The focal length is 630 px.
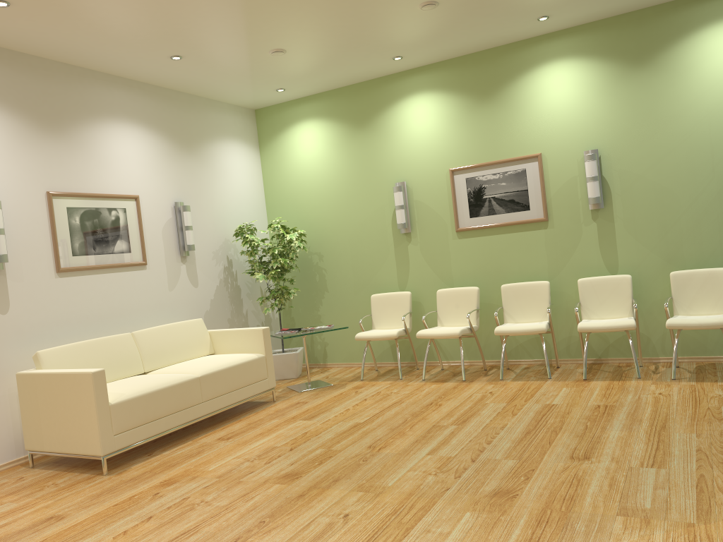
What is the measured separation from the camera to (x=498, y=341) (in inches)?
266

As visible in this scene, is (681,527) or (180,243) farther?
(180,243)

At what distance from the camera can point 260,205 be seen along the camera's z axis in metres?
7.96

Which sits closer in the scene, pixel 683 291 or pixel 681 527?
pixel 681 527

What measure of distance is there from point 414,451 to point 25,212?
3684 mm

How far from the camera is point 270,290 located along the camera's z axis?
7.42 m

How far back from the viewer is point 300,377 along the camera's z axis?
7341 mm

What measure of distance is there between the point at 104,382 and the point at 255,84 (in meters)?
3.83

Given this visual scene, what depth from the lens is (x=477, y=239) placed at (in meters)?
6.78

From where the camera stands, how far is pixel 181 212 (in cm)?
660

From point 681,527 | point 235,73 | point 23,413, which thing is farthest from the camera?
point 235,73

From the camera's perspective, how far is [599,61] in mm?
6081

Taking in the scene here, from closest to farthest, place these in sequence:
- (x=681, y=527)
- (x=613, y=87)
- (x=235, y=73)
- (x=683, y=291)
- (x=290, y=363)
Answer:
(x=681, y=527) < (x=683, y=291) < (x=613, y=87) < (x=235, y=73) < (x=290, y=363)

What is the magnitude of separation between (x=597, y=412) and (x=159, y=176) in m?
4.73

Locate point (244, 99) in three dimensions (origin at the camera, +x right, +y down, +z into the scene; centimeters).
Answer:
(-140, -205, 748)

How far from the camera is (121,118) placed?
6.13 meters

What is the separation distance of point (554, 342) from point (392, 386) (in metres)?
1.66

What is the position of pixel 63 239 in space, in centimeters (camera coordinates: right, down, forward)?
(-259, -27, 545)

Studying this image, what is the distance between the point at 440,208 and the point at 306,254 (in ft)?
6.08

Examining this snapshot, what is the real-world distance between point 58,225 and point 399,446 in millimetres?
3476

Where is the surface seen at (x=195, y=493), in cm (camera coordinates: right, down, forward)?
(-102, 137, 384)

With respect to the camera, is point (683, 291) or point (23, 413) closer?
point (23, 413)

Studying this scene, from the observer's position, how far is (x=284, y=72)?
6.60m
